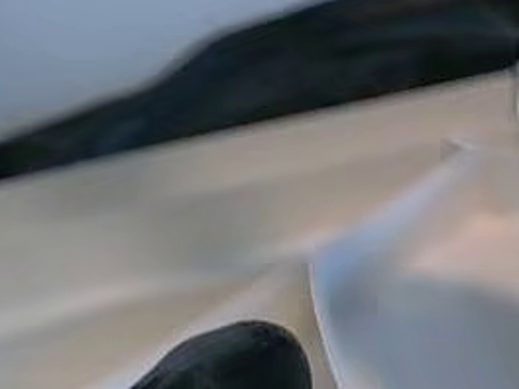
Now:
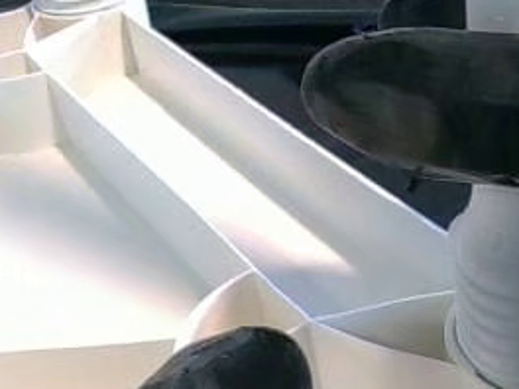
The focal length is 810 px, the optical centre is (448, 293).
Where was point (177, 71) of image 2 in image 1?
out of view
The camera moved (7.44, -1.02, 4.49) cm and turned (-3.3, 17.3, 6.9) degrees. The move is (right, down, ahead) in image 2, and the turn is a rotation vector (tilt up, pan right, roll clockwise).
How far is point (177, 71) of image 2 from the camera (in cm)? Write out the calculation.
In image 1: out of view, so can't triangulate
Depth: about 32.6 cm
